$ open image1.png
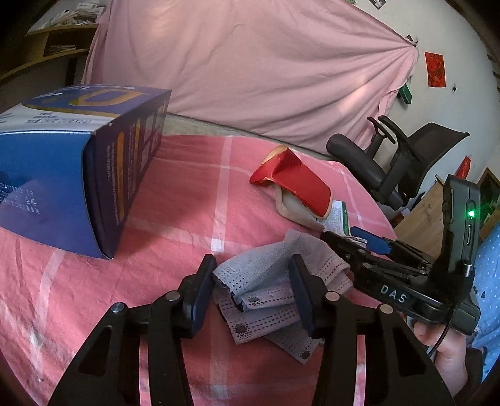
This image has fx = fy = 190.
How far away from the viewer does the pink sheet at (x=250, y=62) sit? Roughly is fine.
800mm
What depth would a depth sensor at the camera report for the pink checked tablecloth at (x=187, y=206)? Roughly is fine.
160mm
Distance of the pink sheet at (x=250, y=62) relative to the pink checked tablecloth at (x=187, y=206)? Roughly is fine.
1011mm
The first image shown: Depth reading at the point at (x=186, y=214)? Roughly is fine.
154mm
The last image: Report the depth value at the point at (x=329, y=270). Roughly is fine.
124mm
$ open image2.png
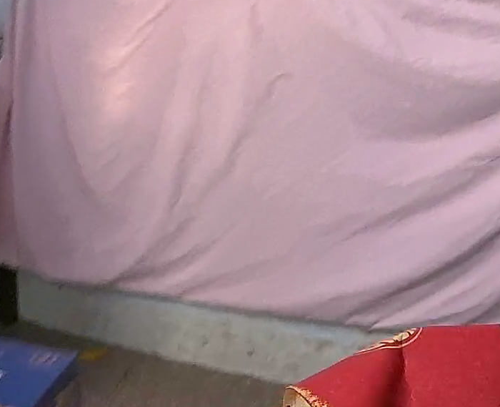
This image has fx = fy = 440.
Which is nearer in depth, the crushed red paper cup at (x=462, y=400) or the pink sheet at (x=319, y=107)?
the crushed red paper cup
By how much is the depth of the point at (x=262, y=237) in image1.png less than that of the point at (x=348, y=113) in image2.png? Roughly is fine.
881mm
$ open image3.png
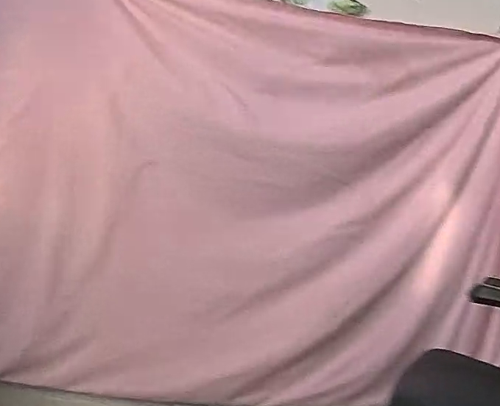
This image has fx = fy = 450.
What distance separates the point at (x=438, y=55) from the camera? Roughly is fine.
1186mm
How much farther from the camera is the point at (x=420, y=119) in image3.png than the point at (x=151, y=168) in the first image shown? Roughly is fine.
978mm
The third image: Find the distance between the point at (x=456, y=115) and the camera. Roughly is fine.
1182mm
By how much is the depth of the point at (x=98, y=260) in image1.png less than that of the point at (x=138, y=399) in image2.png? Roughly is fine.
975mm
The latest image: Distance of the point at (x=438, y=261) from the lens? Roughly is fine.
1128mm
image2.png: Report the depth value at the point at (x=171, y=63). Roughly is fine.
1076mm
